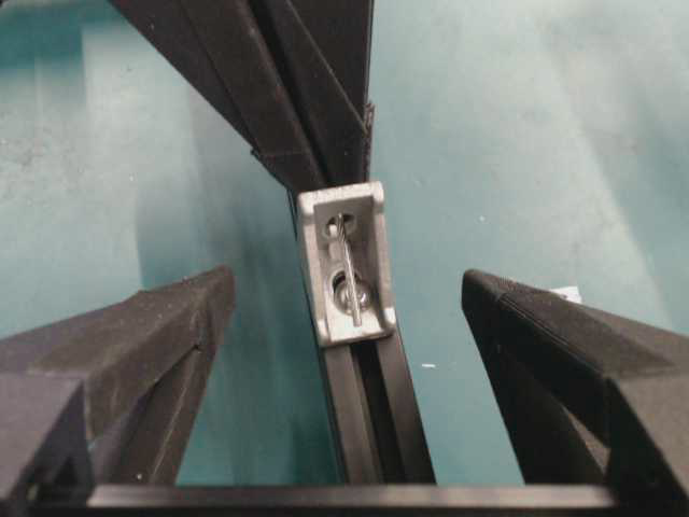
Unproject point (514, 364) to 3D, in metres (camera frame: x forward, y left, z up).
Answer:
(0.140, -0.037, -0.022)

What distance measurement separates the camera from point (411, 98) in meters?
0.243

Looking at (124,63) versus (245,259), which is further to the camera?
(124,63)

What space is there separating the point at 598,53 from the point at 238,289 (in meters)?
0.160

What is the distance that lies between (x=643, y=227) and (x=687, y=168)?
0.101 ft

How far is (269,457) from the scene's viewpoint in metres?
0.188

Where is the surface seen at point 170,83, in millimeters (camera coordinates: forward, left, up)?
(241, 57, 60)

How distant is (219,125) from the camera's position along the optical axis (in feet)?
0.769

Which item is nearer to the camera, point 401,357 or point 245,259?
point 401,357

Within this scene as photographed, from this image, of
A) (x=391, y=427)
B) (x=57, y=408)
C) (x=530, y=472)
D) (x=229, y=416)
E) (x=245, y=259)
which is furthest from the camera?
(x=245, y=259)

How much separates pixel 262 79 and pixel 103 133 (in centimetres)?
10.9

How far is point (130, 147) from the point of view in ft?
0.753

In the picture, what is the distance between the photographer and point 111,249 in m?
0.213

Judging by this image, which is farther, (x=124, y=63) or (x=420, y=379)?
(x=124, y=63)

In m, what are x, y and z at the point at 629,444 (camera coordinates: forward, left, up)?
(0.088, -0.038, -0.024)

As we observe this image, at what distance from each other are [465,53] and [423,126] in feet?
0.123

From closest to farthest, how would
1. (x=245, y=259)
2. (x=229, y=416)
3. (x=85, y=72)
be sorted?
(x=229, y=416)
(x=245, y=259)
(x=85, y=72)

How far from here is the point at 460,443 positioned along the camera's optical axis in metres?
0.192

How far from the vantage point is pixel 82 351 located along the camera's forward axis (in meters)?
0.106

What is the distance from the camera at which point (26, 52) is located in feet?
0.805

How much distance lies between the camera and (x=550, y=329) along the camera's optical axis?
112mm

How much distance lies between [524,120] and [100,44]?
15.5 cm

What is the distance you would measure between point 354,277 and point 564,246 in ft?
0.283
